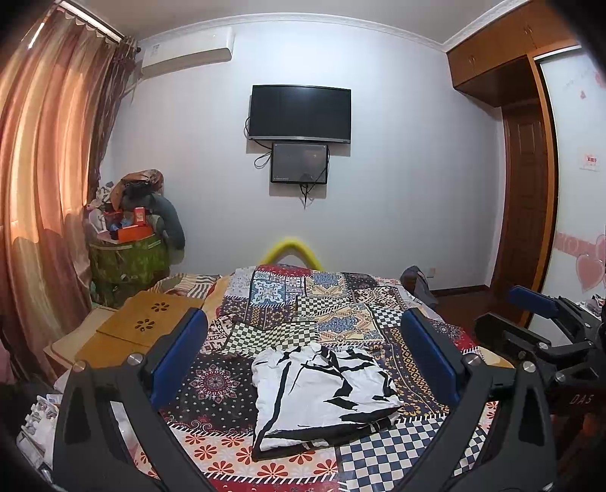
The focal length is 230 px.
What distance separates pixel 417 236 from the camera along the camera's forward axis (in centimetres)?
183.4

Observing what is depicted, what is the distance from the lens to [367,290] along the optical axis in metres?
0.939

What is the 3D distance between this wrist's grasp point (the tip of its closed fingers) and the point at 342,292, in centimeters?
82.9

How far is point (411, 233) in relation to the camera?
1.824 meters

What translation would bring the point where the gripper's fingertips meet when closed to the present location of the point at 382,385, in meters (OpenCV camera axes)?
(0.129, 0.200, 0.187)

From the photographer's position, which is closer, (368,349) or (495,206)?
(368,349)

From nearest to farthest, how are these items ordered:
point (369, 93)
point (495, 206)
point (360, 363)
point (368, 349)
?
point (360, 363) < point (368, 349) < point (369, 93) < point (495, 206)

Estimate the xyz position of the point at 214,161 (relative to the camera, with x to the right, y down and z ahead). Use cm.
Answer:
(-68.2, -62.2, 159.3)

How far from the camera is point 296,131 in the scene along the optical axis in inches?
59.54

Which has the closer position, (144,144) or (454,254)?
(144,144)

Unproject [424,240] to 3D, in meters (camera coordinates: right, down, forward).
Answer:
(1.042, -0.027, 1.850)

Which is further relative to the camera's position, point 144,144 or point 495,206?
point 495,206

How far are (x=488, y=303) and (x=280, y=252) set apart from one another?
6.991 feet

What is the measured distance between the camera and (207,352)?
52.2cm

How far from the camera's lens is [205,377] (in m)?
0.410

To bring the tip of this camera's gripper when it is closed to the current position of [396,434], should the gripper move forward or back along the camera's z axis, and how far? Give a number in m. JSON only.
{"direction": "forward", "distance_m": 0.100}

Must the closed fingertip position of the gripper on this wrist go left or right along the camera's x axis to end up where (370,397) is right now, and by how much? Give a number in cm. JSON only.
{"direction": "right", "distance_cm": 9.9}

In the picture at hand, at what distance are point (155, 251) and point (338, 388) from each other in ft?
5.310

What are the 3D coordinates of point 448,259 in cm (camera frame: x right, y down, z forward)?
(136.8, 14.4, 191.7)

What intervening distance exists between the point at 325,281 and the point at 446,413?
2.521 ft

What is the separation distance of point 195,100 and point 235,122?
42.9 cm

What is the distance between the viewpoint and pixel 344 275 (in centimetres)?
104.0

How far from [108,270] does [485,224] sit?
11.094 feet

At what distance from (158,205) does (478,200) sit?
2801 mm

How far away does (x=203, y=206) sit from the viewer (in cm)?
165.9

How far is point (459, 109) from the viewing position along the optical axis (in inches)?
62.16

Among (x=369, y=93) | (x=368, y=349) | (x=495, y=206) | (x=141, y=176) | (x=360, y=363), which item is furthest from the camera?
(x=495, y=206)
